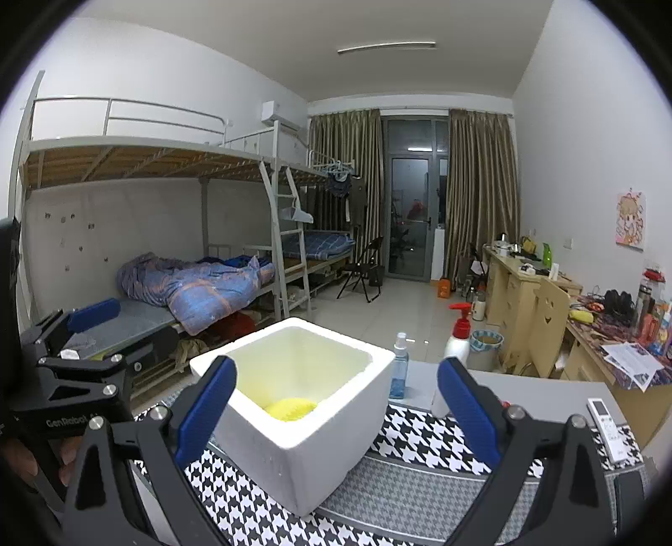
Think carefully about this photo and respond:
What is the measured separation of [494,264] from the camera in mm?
2272

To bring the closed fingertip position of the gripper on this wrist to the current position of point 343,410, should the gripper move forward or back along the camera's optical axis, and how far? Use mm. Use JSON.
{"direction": "forward", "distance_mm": 72}

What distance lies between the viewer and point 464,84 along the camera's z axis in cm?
241.6

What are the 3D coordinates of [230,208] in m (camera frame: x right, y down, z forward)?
(-1.196, -0.875, 2.649)

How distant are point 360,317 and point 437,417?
7.166ft

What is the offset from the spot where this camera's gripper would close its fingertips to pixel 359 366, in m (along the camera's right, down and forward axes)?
(0.026, 0.059, 0.168)

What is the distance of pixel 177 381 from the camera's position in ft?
4.464

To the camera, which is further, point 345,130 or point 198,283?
point 345,130

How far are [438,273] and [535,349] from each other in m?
2.712

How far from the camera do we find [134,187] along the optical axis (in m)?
1.543

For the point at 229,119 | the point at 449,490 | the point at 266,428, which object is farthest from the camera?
the point at 229,119

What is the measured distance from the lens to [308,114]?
144.38 inches

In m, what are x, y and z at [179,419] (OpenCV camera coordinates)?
(-0.052, 0.044, 0.066)

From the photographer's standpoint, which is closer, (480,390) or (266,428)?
(480,390)

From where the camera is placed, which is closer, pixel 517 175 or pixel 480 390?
pixel 480 390

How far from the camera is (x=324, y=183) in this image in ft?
10.705

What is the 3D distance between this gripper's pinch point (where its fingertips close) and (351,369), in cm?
19.0

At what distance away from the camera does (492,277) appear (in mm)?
2254

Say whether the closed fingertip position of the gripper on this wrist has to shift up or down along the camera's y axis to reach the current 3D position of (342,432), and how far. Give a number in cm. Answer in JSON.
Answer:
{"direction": "down", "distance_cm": 9.8}

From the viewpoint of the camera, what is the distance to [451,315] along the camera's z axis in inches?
101.09

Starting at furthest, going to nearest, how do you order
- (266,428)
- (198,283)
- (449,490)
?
(198,283)
(449,490)
(266,428)

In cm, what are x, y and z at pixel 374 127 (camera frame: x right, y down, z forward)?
(56.9, -238.3, 329.8)

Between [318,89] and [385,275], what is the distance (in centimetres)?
319.3

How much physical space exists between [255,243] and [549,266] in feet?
10.710

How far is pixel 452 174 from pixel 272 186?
252.9cm

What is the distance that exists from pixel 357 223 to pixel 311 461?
357.4 cm

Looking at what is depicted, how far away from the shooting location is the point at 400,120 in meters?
3.276
